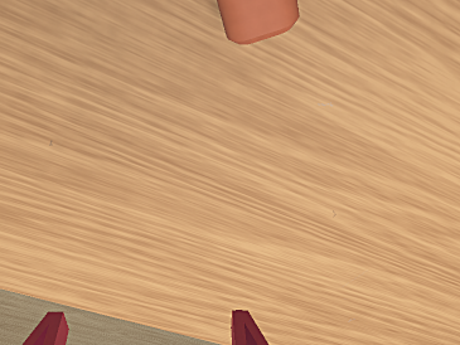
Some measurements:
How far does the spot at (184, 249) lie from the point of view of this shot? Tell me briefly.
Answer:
Around 26.3 centimeters.
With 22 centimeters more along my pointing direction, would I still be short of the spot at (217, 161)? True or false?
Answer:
false
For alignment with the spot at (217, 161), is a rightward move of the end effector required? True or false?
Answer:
true
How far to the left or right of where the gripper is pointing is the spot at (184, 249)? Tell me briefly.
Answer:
For the spot at (184, 249): 0.8 centimeters right.
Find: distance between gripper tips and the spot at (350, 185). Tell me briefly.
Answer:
15.1 centimeters from the fingertips.
